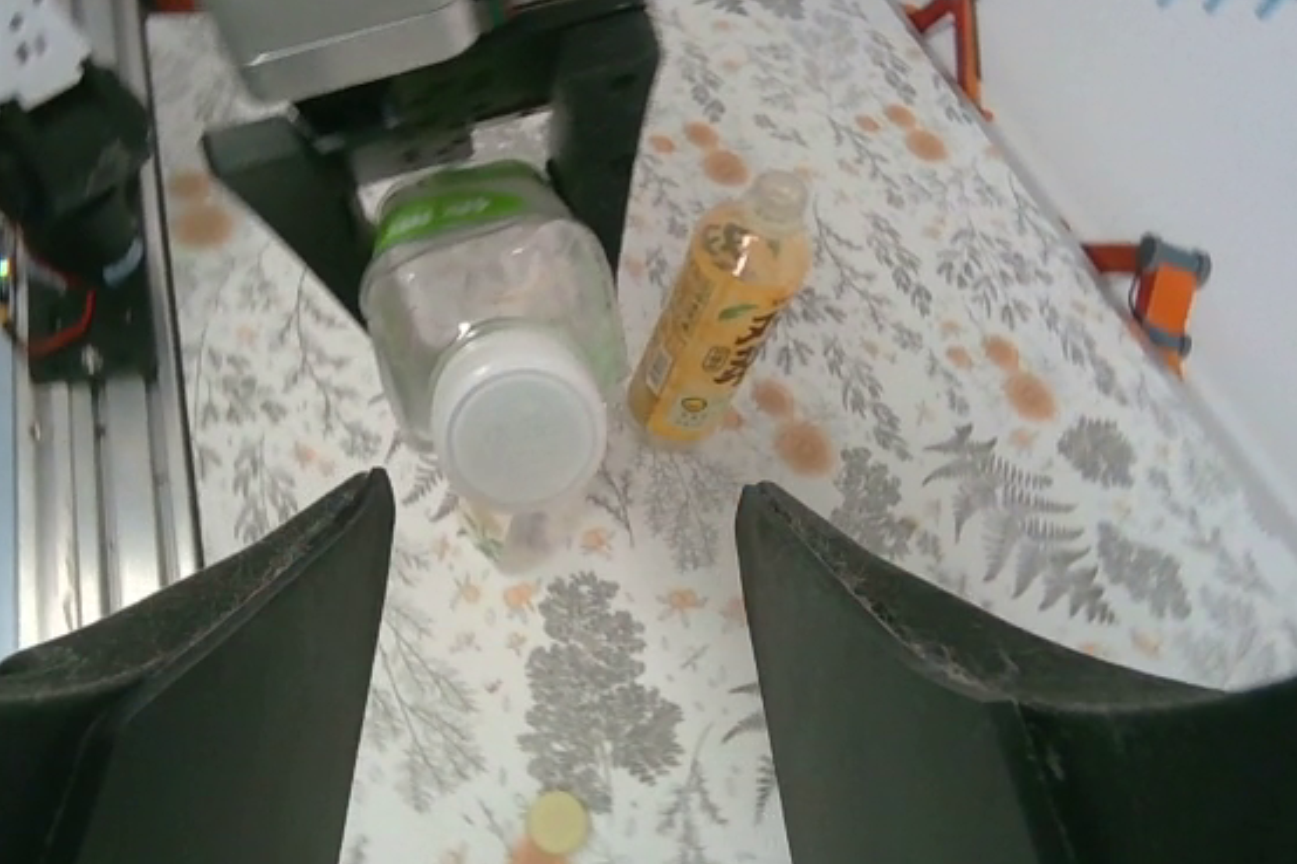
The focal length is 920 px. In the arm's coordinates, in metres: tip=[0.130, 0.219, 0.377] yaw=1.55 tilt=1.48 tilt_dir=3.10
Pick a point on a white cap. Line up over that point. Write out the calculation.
White cap: pixel (513, 432)
Spot straight below the gripper: (439, 843)
Error right in the picture ≈ -0.007 m (measured parallel to the ground, though from here the point appears right of the landing spot)
Error up in the picture ≈ 0.018 m
Picture right, in the arm's axes = (cos(yaw), sin(yaw)) = (cos(1.55), sin(1.55)) = (0.021, 1.000)
Picture up, in the arm's axes = (-sin(yaw), cos(yaw)) = (-1.000, 0.021)
Move = error right * picture right + error up * picture up = -0.007 * (0.021, 1.000) + 0.018 * (-1.000, 0.021) = (-0.018, -0.007) m
New position = tip + move = (0.130, 0.219) + (-0.018, -0.007) = (0.112, 0.212) m
Length of the move = sqrt((-0.018)^2 + (-0.007)^2) = 0.019 m
Already lined up (within 0.02 m)? 0.019 < 0.02, so yes
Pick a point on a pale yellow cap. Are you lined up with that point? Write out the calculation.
Pale yellow cap: pixel (560, 823)
Spot straight below the gripper: (439, 843)
Error right in the picture ≈ 0.060 m
Error up in the picture ≈ 0.011 m
Picture right, in the arm's axes = (cos(yaw), sin(yaw)) = (cos(1.55), sin(1.55)) = (0.021, 1.000)
Picture up, in the arm's axes = (-sin(yaw), cos(yaw)) = (-1.000, 0.021)
Move = error right * picture right + error up * picture up = 0.060 * (0.021, 1.000) + 0.011 * (-1.000, 0.021) = (-0.010, 0.060) m
New position = tip + move = (0.130, 0.219) + (-0.010, 0.060) = (0.120, 0.279) m
Length of the move = sqrt((-0.010)^2 + 0.060^2) = 0.061 m
Lined up (within 0.02 m)? 0.061 >= 0.02, so no
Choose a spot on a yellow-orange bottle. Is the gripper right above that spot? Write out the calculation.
Yellow-orange bottle: pixel (719, 307)
Spot straight below the gripper: (439, 843)
Error right in the picture ≈ 0.115 m
Error up in the picture ≈ 0.231 m
Picture right, in the arm's axes = (cos(yaw), sin(yaw)) = (cos(1.55), sin(1.55)) = (0.021, 1.000)
Picture up, in the arm's axes = (-sin(yaw), cos(yaw)) = (-1.000, 0.021)
Move = error right * picture right + error up * picture up = 0.115 * (0.021, 1.000) + 0.231 * (-1.000, 0.021) = (-0.229, 0.120) m
New position = tip + move = (0.130, 0.219) + (-0.229, 0.120) = (-0.099, 0.339) m
Length of the move = sqrt((-0.229)^2 + 0.120^2) = 0.259 m
Lined up (within 0.02 m)? 0.259 >= 0.02, so no
